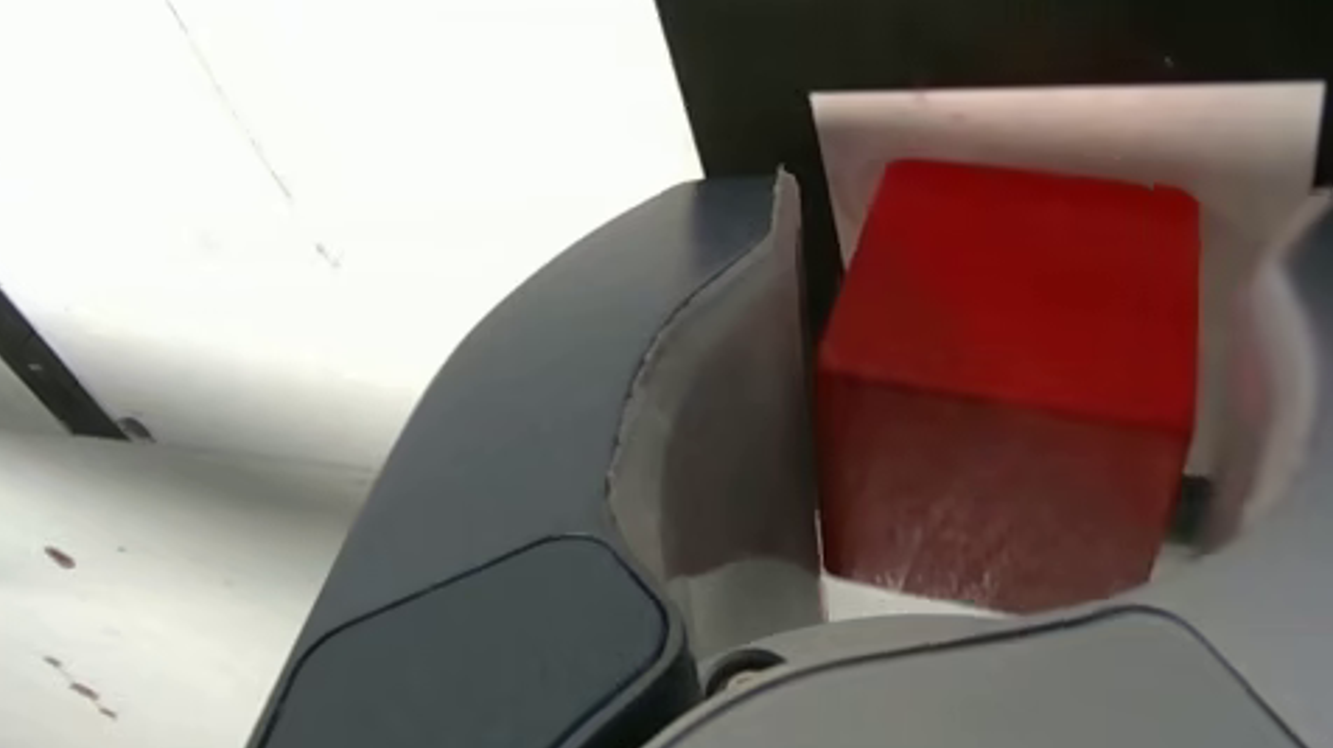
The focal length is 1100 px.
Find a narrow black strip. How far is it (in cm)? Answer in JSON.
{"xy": [21, 343], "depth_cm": 24.4}
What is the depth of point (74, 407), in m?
0.257
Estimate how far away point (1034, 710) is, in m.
0.058
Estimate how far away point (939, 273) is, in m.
0.126
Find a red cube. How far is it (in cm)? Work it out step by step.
Pixel: (1009, 354)
Endpoints: (818, 368), (1193, 410)
Span in the image = √((1193 - 818)² + (410 - 368)²) = 377 px
Real span ≈ 3.9 cm
Distance from the camera = focal length · real span / span in the image = 1100 · 3.9 / 377 = 11.4 cm
